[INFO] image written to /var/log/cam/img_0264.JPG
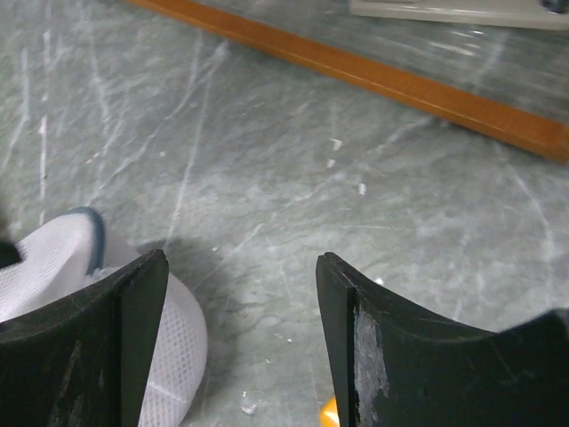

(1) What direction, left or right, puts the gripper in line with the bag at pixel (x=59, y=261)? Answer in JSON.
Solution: {"estimate": "left"}
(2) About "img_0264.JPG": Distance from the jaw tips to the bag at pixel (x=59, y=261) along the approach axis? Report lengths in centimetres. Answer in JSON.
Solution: {"estimate_cm": 5.7}
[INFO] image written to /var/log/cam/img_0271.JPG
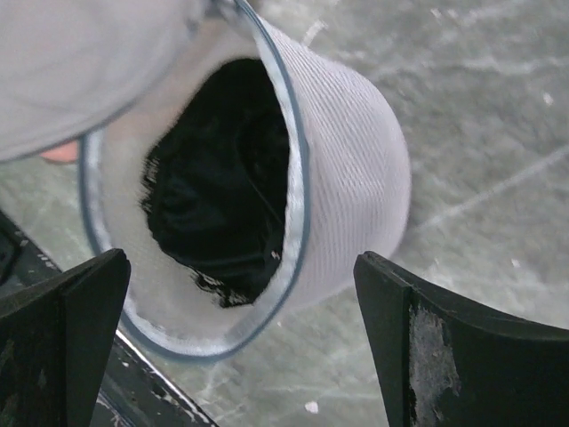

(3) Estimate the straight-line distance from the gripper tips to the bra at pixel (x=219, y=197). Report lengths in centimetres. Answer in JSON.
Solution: {"estimate_cm": 9.4}
